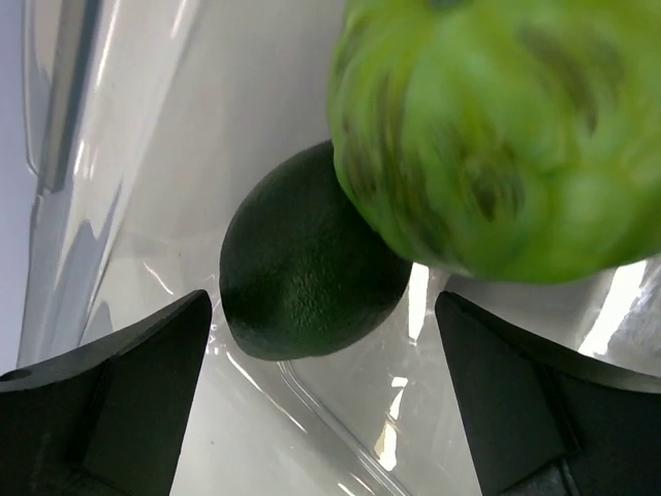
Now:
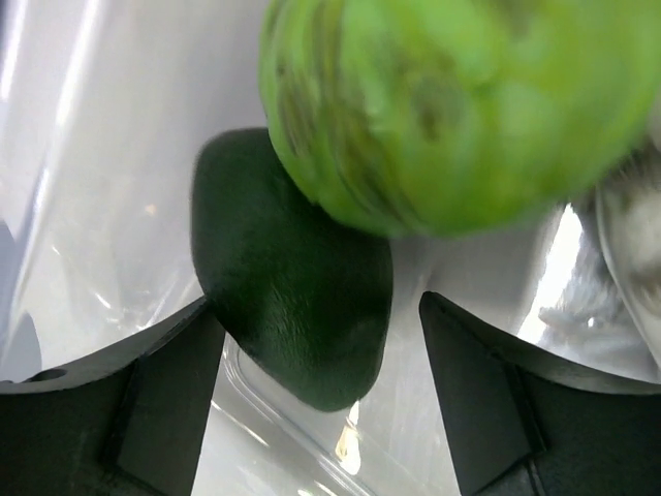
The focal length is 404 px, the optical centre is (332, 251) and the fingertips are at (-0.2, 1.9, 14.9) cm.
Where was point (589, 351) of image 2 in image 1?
out of view
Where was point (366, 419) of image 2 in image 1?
[407, 417]
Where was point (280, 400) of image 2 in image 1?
[323, 392]
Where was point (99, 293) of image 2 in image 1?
[165, 283]
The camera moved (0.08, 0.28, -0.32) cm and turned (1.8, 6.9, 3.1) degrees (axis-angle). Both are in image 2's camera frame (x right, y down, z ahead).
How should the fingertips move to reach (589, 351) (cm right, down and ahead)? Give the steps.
In image 1: out of view, so can't triangulate
Depth ≈ 13.4 cm
Right of the camera = (x - centre x) × depth / focal length = (589 - 332) × 13.4 / 404 = 8.5 cm
Down from the camera = (y - centre y) × depth / focal length = (351 - 251) × 13.4 / 404 = 3.3 cm
Offset = (right, down, depth) - fingertips = (8.5, 3.3, 13.4) - (-0.2, 1.9, 14.9) = (8.7, 1.4, -1.5) cm
Would the fingertips close on that exact spot? no
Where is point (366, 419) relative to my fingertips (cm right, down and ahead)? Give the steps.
In image 1: (407, 417)
Lens distortion: small
With the camera's turn undone = (407, 417) rotated by (-1.8, -6.9, -3.1) degrees = (367, 426)
Disparity in y = 426 - 419 = 7 px, too small to triangulate
Depth ≈ 19.1 cm
Right of the camera = (x - centre x) × depth / focal length = (366 - 332) × 19.1 / 404 = 1.6 cm
Down from the camera = (y - centre y) × depth / focal length = (419 - 251) × 19.1 / 404 = 7.9 cm
Offset = (right, down, depth) - fingertips = (1.6, 7.9, 19.1) - (-0.2, 1.9, 14.9) = (1.8, 6.0, 4.2) cm
Would the fingertips close on that exact spot? no
